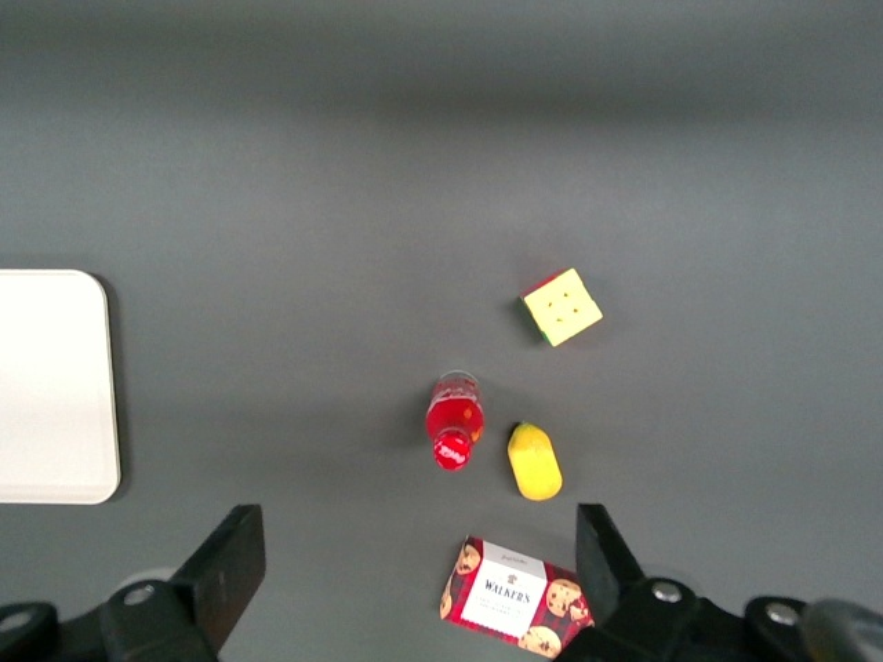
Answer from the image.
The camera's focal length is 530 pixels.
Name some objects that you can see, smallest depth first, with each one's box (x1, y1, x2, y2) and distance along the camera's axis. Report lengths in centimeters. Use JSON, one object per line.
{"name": "red bottle", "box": [426, 371, 484, 470], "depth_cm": 44.9}
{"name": "yellow cube", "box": [522, 268, 603, 346], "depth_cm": 51.5}
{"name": "yellow mango", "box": [508, 422, 563, 501], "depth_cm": 54.1}
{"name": "red cookie box", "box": [440, 536, 593, 658], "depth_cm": 56.8}
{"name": "white tray", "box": [0, 270, 120, 503], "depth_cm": 60.0}

